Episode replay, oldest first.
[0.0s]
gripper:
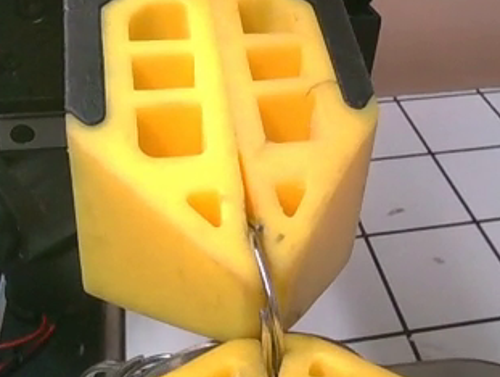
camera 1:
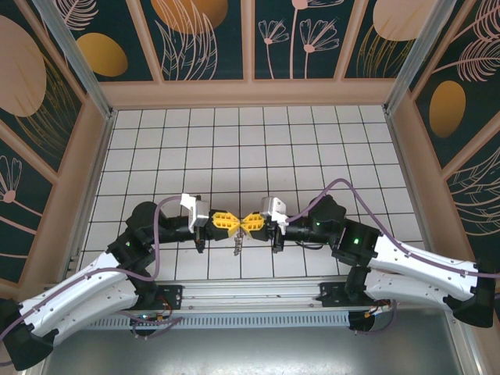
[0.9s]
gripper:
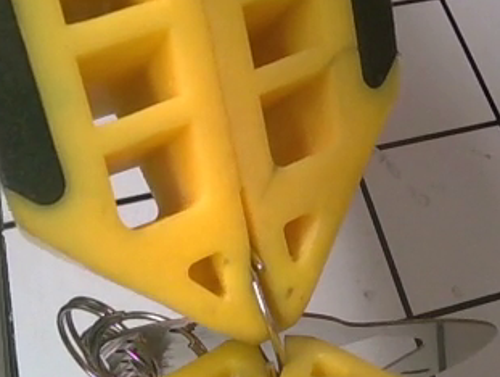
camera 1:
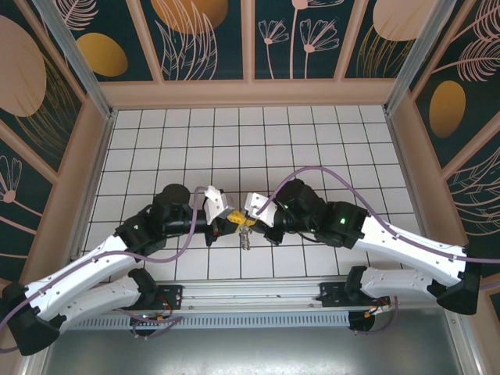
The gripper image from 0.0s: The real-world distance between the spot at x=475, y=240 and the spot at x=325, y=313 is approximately 5.9 inches.
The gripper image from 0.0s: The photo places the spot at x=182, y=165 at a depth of 3.6 inches.
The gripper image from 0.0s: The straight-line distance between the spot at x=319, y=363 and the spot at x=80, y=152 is 1.7 inches.
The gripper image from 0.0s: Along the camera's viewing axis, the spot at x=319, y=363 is 3.3 inches out.
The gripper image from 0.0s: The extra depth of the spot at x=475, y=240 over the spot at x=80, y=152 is 17.3 inches.
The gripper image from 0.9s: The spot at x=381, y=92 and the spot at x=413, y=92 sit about 12.9 inches from each other.
